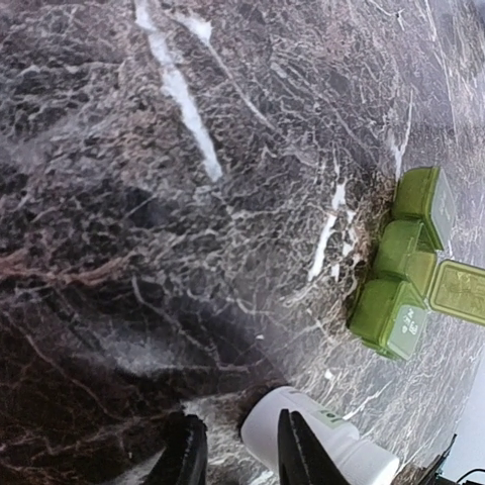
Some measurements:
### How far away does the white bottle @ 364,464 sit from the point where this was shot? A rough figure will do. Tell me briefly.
Depth: 8 cm.

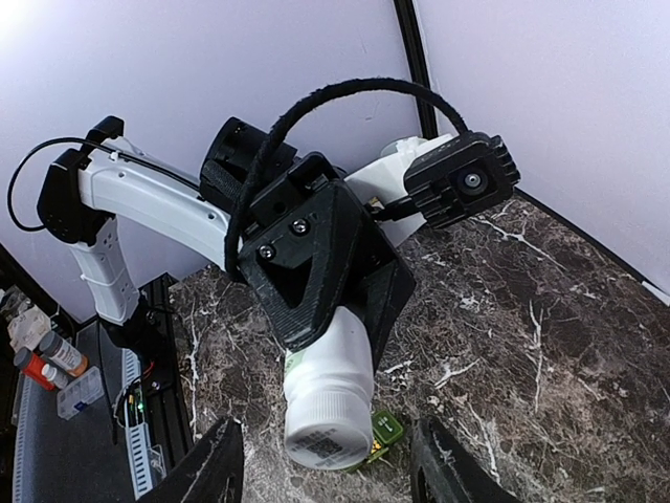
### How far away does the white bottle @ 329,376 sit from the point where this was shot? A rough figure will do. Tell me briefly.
Depth: 10 cm.

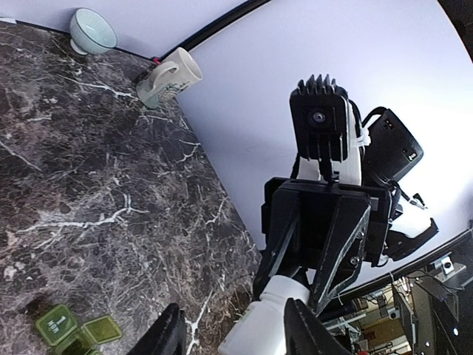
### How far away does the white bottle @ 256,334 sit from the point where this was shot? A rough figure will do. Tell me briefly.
Depth: 10 cm.

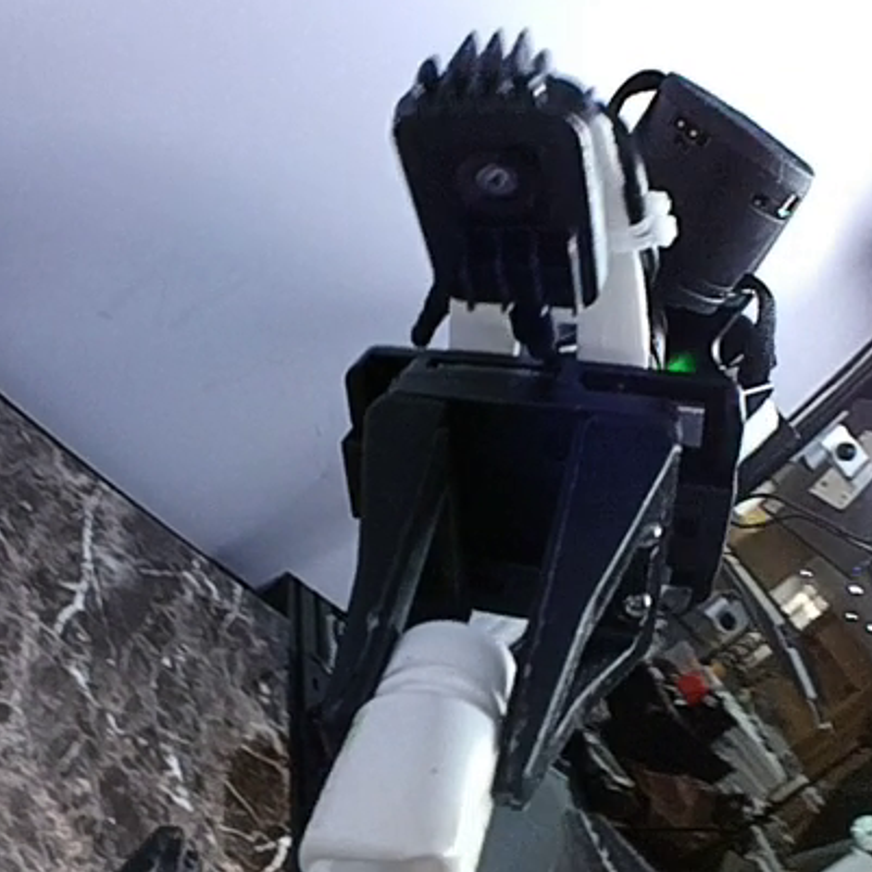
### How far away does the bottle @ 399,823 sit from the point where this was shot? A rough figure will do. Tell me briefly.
Depth: 10 cm.

